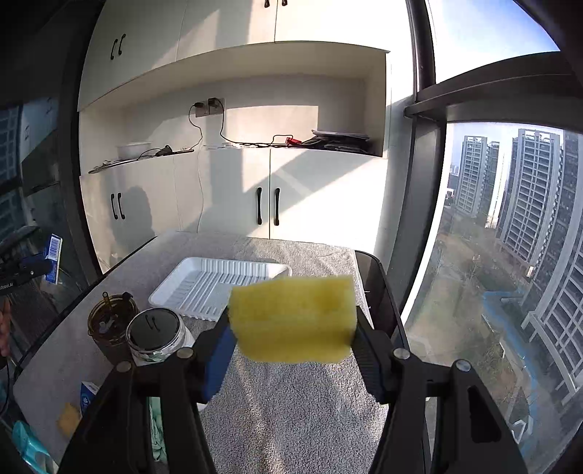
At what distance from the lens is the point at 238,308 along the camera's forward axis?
0.349ft

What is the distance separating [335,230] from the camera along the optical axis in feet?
2.51

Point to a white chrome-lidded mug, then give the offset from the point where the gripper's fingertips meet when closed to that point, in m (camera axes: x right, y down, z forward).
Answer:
[157, 333], offset (-0.150, 0.053, 0.073)

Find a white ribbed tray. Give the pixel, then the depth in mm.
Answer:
(218,284), 488 mm

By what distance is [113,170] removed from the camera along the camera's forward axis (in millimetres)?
744

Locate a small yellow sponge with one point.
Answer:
(68, 418)

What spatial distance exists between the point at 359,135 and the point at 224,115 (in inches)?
28.30

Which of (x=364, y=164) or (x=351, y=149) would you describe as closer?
(x=364, y=164)

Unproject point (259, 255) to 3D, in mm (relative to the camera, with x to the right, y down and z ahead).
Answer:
(-92, 5, 620)

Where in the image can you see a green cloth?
(157, 430)

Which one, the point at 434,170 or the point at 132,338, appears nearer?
the point at 132,338

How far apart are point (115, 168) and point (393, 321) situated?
120.4 cm

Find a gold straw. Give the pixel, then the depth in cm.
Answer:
(106, 298), 24.5 cm

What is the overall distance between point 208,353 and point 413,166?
0.70 meters

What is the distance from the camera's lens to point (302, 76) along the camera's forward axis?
0.85 metres

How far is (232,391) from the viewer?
0.860 feet

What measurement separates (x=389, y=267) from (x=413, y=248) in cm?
11.2

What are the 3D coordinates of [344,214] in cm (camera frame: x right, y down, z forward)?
(17.5, -12.9, 73.5)

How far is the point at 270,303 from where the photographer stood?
0.10 metres

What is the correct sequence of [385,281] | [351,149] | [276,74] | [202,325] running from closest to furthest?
[202,325], [385,281], [351,149], [276,74]

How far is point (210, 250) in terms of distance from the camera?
0.64 m

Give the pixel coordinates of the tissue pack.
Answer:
(53,258)

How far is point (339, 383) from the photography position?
0.28 m
